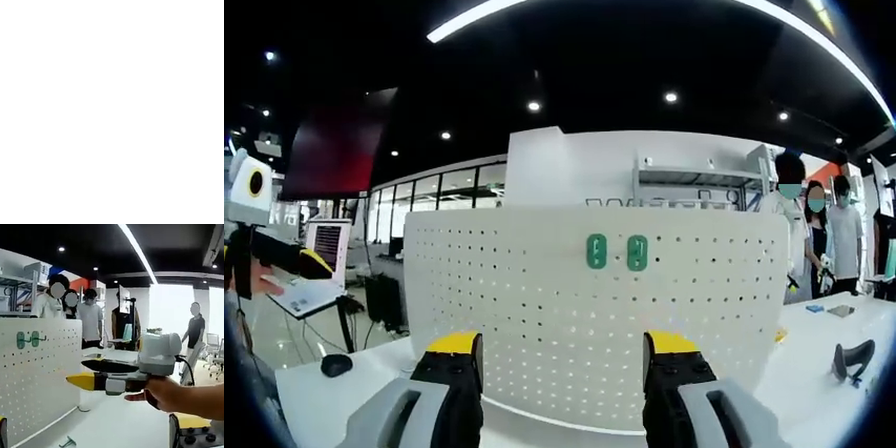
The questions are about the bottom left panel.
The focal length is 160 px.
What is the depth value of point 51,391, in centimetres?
48.0cm
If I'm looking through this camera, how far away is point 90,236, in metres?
3.020m
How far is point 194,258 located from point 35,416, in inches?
189.8in
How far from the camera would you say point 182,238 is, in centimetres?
284.4cm
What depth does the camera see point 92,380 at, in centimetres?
25.5cm
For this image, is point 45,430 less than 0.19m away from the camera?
no
